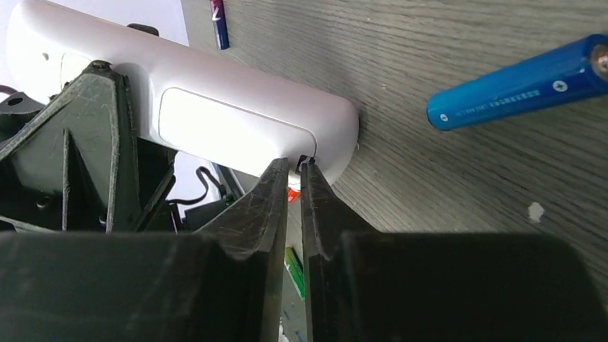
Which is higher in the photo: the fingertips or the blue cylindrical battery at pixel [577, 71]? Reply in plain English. In the photo, the blue cylindrical battery at pixel [577, 71] appears higher than the fingertips.
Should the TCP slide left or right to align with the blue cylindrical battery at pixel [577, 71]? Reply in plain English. Confirmed: right.
